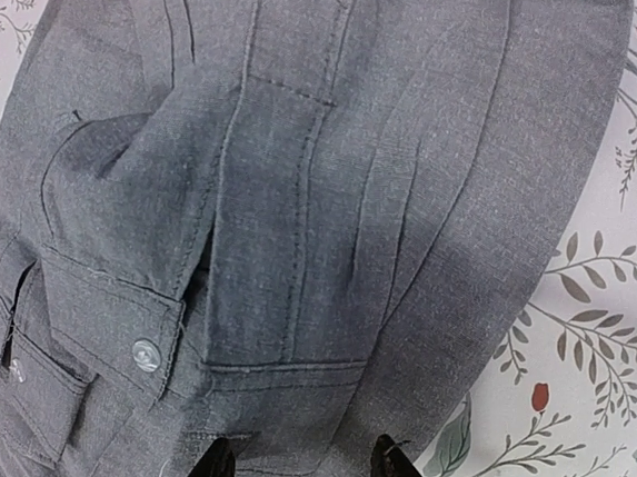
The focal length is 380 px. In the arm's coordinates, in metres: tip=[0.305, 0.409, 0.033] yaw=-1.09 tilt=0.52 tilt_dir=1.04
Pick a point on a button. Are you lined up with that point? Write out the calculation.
Button: pixel (145, 353)
Going straight down, the gripper lands at: (315, 430)
Error right in the picture ≈ -0.055 m
Error up in the picture ≈ 0.022 m
Picture right, in the arm's axes = (cos(yaw), sin(yaw)) = (cos(-1.09), sin(-1.09)) = (0.462, -0.887)
Picture up, in the arm's axes = (-sin(yaw), cos(yaw)) = (0.887, 0.462)
Move = error right × picture right + error up × picture up = -0.055 × (0.462, -0.887) + 0.022 × (0.887, 0.462) = (-0.006, 0.059) m
Goal = tip + move = (0.305, 0.409) + (-0.006, 0.059) = (0.299, 0.468) m
Distance to move = √((-0.006)² + 0.059²) = 0.059 m
Lined up (within 0.02 m)? 0.059 ≥ 0.02, so no
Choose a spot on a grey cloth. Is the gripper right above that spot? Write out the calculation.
Grey cloth: pixel (302, 199)
Going straight down, the gripper lands at: (315, 430)
Error right in the picture ≈ 0.002 m
Error up in the picture ≈ 0.067 m
Picture right, in the arm's axes = (cos(yaw), sin(yaw)) = (cos(-1.09), sin(-1.09)) = (0.462, -0.887)
Picture up, in the arm's axes = (-sin(yaw), cos(yaw)) = (0.887, 0.462)
Move = error right × picture right + error up × picture up = 0.002 × (0.462, -0.887) + 0.067 × (0.887, 0.462) = (0.060, 0.029) m
Goal = tip + move = (0.305, 0.409) + (0.060, 0.029) = (0.365, 0.438) m
Distance to move = √(0.060² + 0.029²) = 0.067 m
Lined up (within 0.02 m)? 0.067 ≥ 0.02, so no
